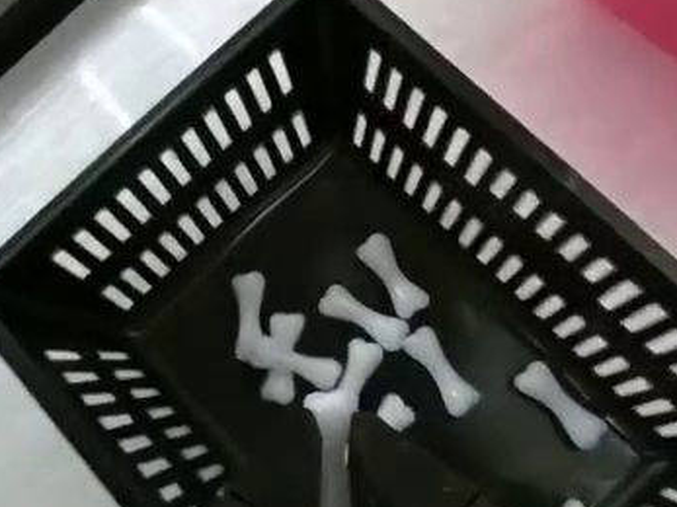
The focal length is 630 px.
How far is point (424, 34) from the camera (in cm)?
19.2
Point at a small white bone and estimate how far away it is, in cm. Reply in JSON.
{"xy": [408, 295], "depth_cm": 17.3}
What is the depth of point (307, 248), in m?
0.181
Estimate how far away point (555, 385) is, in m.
0.164
